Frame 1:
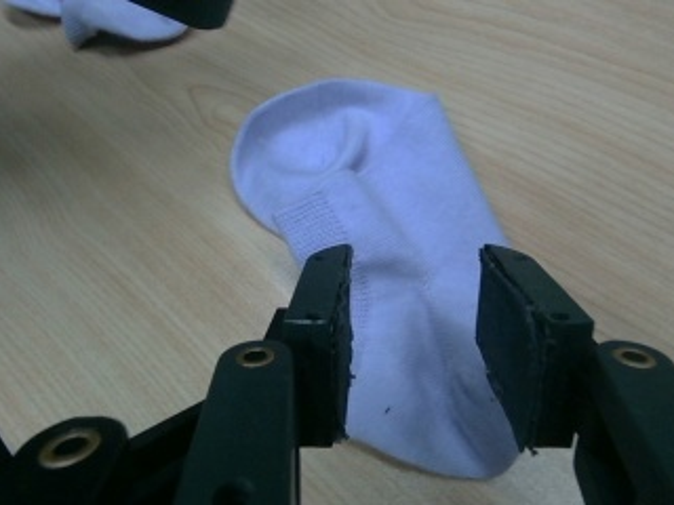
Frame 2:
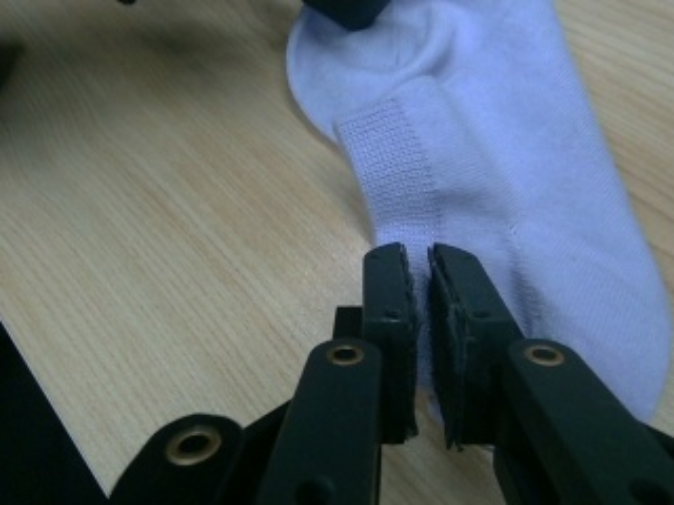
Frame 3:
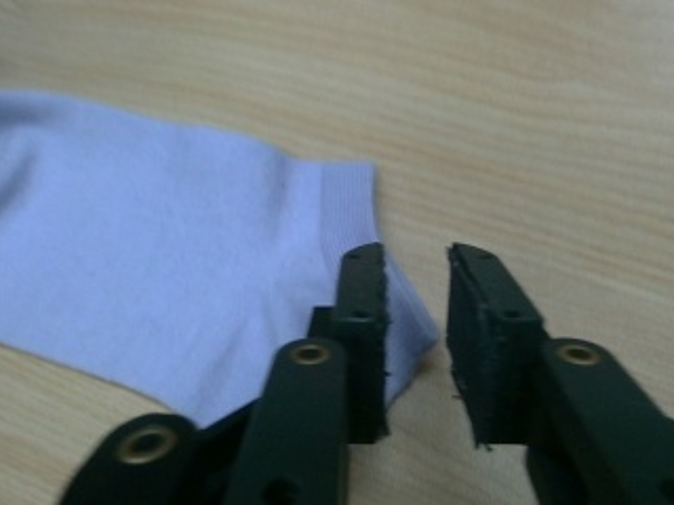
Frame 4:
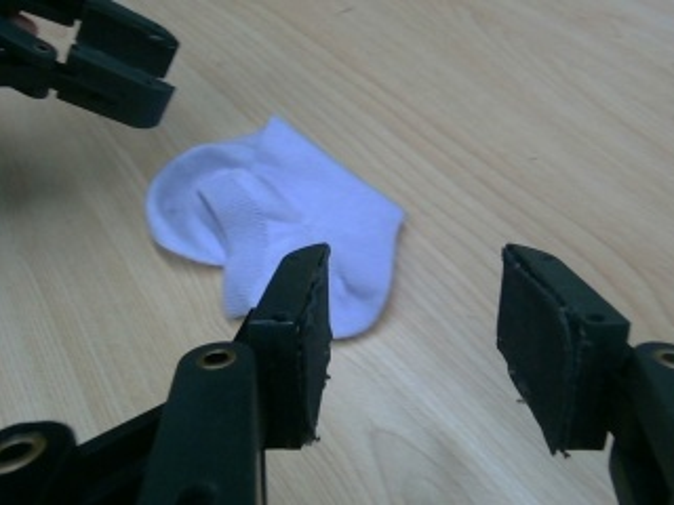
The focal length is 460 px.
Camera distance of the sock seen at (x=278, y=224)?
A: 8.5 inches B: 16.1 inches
A
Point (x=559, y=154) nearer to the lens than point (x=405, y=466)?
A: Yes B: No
B
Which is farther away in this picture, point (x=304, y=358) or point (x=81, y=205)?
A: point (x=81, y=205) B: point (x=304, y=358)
A
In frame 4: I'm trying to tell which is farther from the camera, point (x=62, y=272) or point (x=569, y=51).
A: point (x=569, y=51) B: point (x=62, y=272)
A
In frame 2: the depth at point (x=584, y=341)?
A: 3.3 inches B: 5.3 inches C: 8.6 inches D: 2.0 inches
A
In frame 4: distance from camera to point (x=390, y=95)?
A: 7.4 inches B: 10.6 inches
B
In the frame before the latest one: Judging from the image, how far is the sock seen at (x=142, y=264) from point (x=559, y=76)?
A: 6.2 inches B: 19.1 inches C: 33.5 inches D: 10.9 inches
A
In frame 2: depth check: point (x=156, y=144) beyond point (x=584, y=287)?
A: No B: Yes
B
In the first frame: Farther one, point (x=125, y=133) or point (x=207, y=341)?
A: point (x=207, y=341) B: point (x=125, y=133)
B
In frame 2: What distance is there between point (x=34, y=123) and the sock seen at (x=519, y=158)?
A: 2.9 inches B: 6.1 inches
B
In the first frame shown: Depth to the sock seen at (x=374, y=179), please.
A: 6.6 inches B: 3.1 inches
A
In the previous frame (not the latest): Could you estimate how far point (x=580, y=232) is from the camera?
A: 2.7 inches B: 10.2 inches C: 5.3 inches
C
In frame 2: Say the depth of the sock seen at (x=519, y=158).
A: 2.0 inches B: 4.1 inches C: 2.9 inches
B
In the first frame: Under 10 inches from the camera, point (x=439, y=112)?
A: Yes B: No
A
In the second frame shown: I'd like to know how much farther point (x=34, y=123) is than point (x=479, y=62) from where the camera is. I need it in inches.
0.9 inches
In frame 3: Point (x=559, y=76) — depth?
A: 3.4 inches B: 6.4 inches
B
